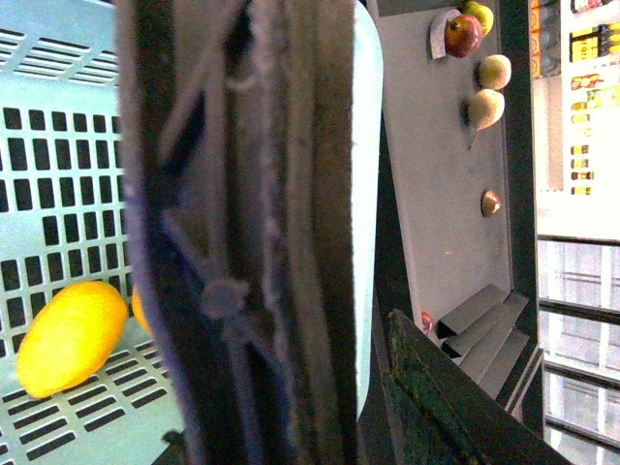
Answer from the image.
Prompt: need width of the yellow fruit
(Unit: m) Digits only.
Response: 0.060

